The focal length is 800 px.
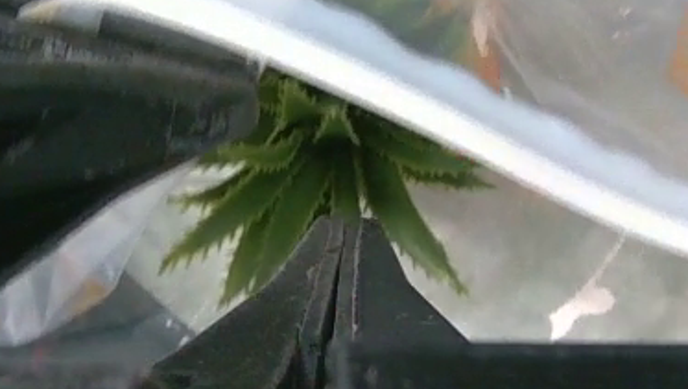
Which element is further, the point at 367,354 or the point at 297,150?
the point at 297,150

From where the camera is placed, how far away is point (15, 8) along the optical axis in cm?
10.9

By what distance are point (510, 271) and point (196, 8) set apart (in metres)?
0.262

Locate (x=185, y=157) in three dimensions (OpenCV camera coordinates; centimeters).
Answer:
(-2.7, -0.7, 14.1)

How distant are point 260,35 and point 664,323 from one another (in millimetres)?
265

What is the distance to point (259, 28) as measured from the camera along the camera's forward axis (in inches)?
4.02

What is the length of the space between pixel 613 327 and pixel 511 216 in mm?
60

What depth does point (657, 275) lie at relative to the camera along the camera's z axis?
1.041 feet

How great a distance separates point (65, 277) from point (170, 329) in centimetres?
6.3

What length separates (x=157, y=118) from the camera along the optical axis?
12.8cm

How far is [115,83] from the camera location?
0.383 feet

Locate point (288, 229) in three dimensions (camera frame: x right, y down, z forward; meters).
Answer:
(-0.013, 0.008, 0.191)

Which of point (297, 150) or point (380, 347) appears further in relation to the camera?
point (297, 150)

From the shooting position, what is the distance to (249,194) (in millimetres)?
195

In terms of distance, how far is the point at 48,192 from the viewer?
129 mm

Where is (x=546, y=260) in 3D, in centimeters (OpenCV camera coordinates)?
(8.5, 2.7, 33.5)

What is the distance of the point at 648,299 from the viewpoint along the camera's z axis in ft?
1.045

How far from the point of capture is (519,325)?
1.115ft

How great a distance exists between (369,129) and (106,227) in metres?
0.263

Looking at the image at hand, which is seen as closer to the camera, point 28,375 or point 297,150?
point 28,375
